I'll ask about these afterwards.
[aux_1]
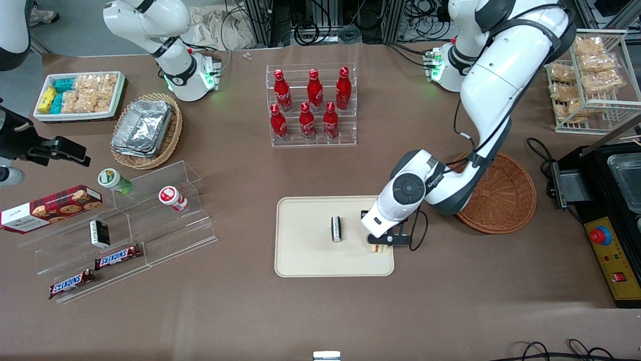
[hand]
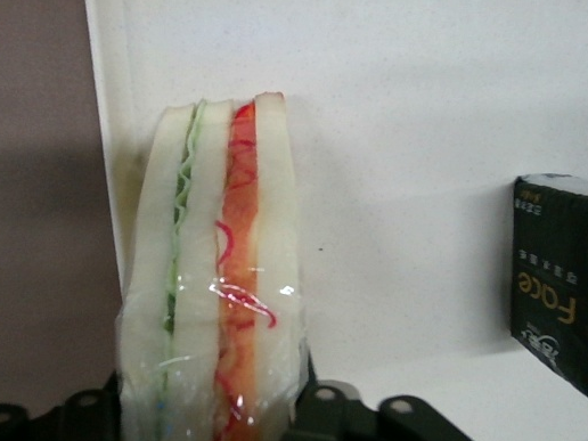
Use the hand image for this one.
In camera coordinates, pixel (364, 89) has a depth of 0.177 m.
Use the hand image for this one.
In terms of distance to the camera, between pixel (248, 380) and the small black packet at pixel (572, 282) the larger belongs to the small black packet at pixel (572, 282).
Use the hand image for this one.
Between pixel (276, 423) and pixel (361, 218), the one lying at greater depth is pixel (361, 218).
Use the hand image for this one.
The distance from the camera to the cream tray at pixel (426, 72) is 0.178 m.
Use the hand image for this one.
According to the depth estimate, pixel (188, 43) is 0.167 m from the camera.
